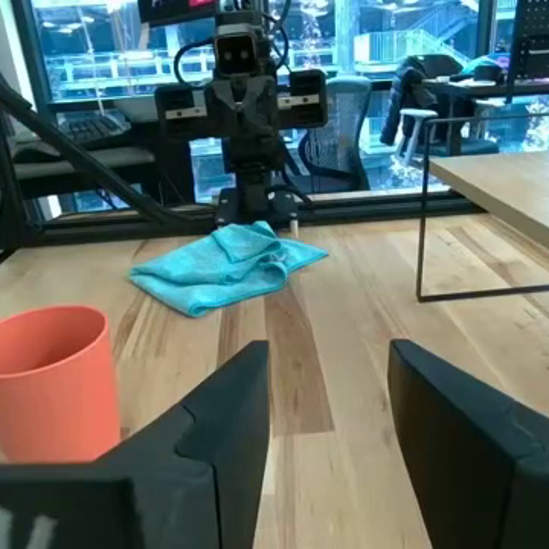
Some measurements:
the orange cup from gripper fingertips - 21.4cm
